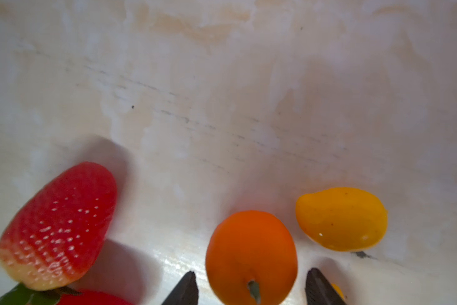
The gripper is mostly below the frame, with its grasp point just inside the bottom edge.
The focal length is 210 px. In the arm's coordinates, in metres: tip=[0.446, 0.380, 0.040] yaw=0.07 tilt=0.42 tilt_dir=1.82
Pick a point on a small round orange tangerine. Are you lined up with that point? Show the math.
Small round orange tangerine: at (251, 252)
Spot straight below the gripper: (254, 284)
Offset right in the picture: about -0.001 m
Offset up in the picture: about 0.017 m
Picture right, in the arm's axes = (cos(yaw), sin(yaw)) = (cos(0.07), sin(0.07)) = (0.998, 0.070)
Picture up, in the arm's axes = (-sin(yaw), cos(yaw)) = (-0.070, 0.998)
Move = offset right * picture right + offset up * picture up = -0.001 * (0.998, 0.070) + 0.017 * (-0.070, 0.998) = (-0.002, 0.017) m
New position = tip + move = (0.446, 0.380) + (-0.002, 0.017) = (0.444, 0.397) m
Length of the move = sqrt((-0.002)^2 + 0.017^2) = 0.017 m
Lined up (within 0.02 m)? 0.017 < 0.02, so yes
